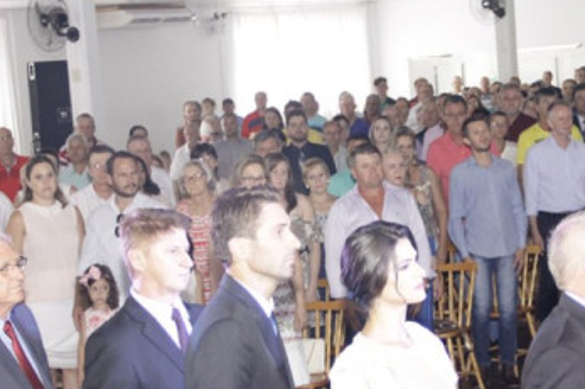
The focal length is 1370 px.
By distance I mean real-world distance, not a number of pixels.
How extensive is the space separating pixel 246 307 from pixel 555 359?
75 cm

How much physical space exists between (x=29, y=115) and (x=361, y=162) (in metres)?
11.3

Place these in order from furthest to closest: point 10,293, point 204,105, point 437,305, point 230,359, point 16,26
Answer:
point 16,26
point 204,105
point 437,305
point 10,293
point 230,359

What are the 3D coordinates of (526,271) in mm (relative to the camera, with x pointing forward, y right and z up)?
(8298, 1425, -471)

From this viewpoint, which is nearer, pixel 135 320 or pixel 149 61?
pixel 135 320

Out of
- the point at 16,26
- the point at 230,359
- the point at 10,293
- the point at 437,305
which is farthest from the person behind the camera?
the point at 16,26

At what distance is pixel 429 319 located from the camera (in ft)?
23.9

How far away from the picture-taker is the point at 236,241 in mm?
3198

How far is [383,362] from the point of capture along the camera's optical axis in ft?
9.91

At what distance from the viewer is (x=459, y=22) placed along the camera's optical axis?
2143 cm

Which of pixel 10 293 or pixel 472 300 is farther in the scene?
pixel 472 300

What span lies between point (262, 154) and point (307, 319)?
1387 mm

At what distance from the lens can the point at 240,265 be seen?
3.20 meters

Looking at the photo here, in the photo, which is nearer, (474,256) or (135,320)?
(135,320)

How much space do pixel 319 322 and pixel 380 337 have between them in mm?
4385

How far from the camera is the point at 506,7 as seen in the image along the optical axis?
17.5m

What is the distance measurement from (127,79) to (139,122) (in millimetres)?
611

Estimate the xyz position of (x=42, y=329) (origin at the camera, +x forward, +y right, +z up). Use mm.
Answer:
(6972, -1264, -684)

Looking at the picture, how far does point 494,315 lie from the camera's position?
806 centimetres

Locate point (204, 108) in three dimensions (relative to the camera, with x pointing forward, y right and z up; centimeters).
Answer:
(1367, -86, 85)

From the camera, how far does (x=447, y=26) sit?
21589 mm

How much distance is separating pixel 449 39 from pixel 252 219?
1875 cm

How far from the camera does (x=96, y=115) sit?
43.6 feet
